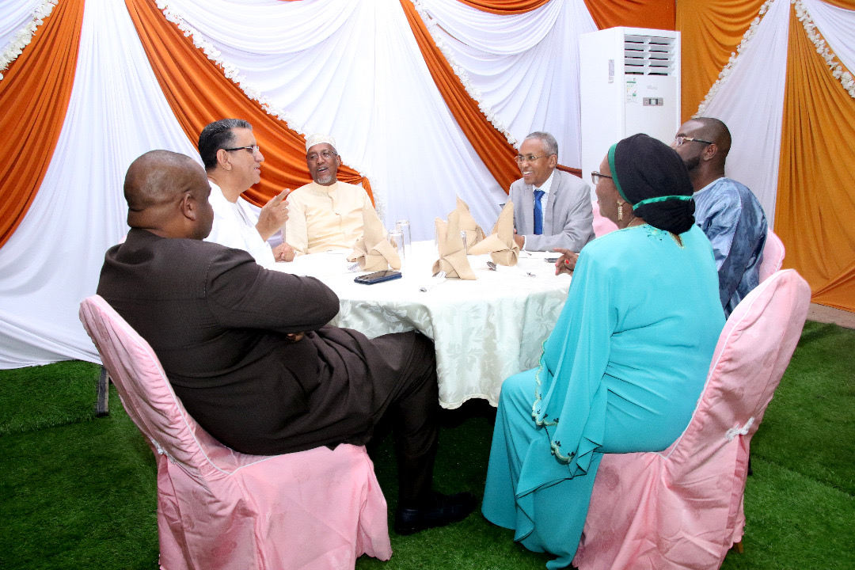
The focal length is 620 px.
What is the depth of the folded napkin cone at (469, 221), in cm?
267.0
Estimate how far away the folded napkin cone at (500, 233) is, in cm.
246.5
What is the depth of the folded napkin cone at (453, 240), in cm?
219.9
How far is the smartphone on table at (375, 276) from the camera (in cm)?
223.2
